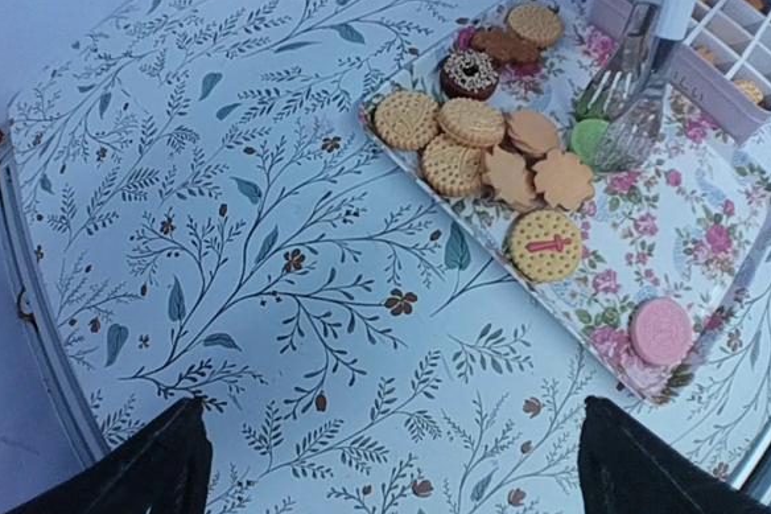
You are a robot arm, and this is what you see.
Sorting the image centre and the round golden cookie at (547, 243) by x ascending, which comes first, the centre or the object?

the centre

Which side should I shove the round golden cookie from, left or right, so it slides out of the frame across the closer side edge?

left

